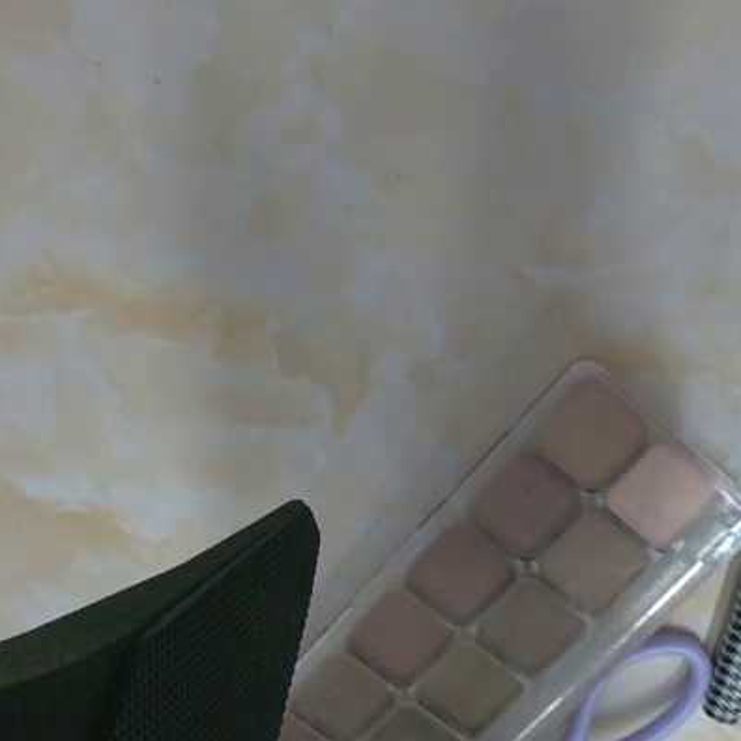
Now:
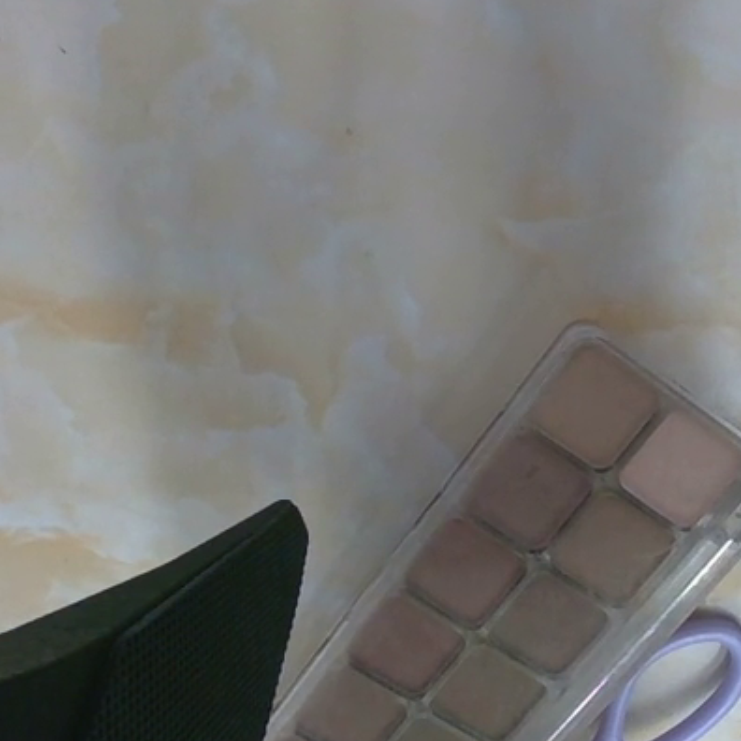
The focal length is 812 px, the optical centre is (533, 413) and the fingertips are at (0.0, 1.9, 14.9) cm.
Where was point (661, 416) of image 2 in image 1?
[648, 447]
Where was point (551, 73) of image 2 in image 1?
[578, 143]
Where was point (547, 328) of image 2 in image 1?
[556, 361]
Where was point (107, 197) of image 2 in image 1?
[177, 210]
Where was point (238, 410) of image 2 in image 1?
[271, 409]
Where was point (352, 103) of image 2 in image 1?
[405, 151]
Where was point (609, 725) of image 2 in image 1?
[576, 725]
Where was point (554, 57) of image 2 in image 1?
[582, 130]
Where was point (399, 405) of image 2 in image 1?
[417, 417]
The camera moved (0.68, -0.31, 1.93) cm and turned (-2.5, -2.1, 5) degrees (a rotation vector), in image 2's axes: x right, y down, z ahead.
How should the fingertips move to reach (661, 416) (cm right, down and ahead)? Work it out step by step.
Match in image 1: (648, 447)
Lens distortion: small
Without the rotation = (648, 447) rotated by (2.5, 2.1, -5) degrees = (679, 400)
Disparity in x = 679 - 661 = 18 px
Pixels from centre = 679 - 533 = 146 px
Depth = (focal length * move right - pixels from centre * move ahead) / disparity = (812 * 0.68 - 146 * 1.93) / 18 = (552.16 - 281.78) / 18 = 270.38 / 18 = 15.0 cm
Right of the camera = (x - centre x) * depth / focal length = (661 - 533) * 15.0 / 812 = 2.4 cm
Down from the camera = (y - centre y) * depth / focal length = (416 - 413) * 15.0 / 812 = 0.1 cm
From the fingertips = (right, down, depth) - fingertips = (2.4, 0.1, 15.0) - (0.0, 1.9, 14.9) = (2.4, -1.8, 0.1) cm
Between the fingers? maybe
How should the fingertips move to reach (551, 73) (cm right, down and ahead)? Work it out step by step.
Match in image 1: (578, 143)
Lens distortion: small
Without the rotation = (578, 143) rotated by (2.5, 2.1, -5) degrees = (583, 98)
Disparity in x = 583 - 551 = 32 px
Pixels from centre = 583 - 533 = 50 px
Depth = (focal length * move right - pixels from centre * move ahead) / disparity = (812 * 0.68 - 50 * 1.93) / 32 = (552.16 - 96.5) / 32 = 455.66 / 32 = 14.2 cm
Right of the camera = (x - centre x) * depth / focal length = (551 - 533) * 14.2 / 812 = 0.3 cm
Down from the camera = (y - centre y) * depth / focal length = (73 - 413) * 14.2 / 812 = -5.9 cm
From the fingertips = (right, down, depth) - fingertips = (0.3, -5.9, 14.2) - (0.0, 1.9, 14.9) = (0.3, -7.8, -0.7) cm
Between the fingers? no
